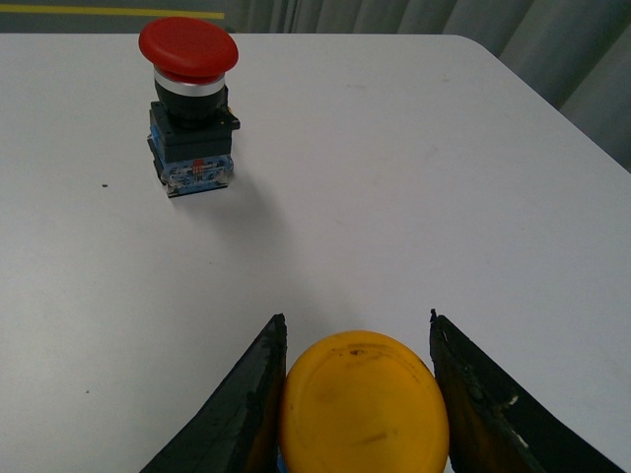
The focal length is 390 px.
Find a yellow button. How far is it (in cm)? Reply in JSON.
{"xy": [364, 408], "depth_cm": 7.7}
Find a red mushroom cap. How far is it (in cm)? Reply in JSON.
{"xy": [188, 47], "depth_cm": 15.3}
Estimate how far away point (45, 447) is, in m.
0.13
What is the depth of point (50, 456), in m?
0.13
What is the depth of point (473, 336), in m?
0.20
